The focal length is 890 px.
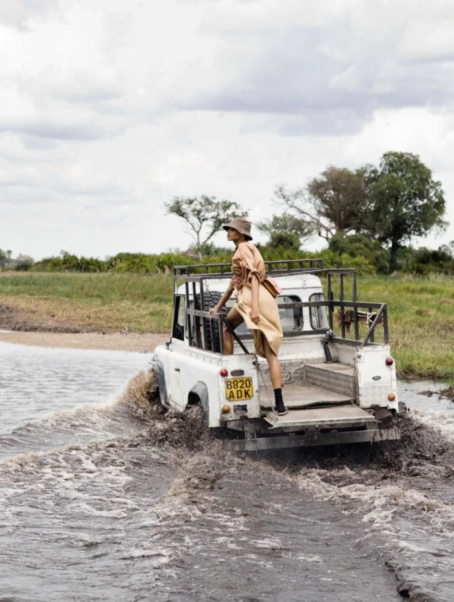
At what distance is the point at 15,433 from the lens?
35.3 feet

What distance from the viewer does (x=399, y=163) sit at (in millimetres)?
65500

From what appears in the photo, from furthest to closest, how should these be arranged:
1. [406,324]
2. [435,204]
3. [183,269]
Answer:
1. [435,204]
2. [406,324]
3. [183,269]

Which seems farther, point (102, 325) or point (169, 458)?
point (102, 325)

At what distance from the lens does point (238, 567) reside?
565 cm

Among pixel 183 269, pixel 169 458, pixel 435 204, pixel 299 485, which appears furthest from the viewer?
pixel 435 204

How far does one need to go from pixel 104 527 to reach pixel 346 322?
481 centimetres

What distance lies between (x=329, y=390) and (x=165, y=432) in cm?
212

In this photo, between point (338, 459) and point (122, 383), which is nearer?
point (338, 459)

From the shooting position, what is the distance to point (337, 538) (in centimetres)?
625

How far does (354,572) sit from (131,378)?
9.66 meters

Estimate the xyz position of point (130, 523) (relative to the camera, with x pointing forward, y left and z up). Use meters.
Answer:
(6.82, 0.74, -1.70)

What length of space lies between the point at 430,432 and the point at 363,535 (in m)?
4.25

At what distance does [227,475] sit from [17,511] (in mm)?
1850

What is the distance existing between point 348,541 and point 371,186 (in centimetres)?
6101

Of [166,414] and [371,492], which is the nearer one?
[371,492]

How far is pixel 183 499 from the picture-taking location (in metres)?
7.34

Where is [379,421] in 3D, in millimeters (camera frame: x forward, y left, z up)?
(8414, -1440, -1134)

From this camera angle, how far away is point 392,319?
75.7 feet

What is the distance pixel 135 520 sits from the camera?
272 inches

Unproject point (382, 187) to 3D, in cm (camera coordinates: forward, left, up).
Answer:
(6325, -1101, 802)

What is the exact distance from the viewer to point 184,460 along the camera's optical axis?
29.1 feet

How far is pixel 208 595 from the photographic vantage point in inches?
205
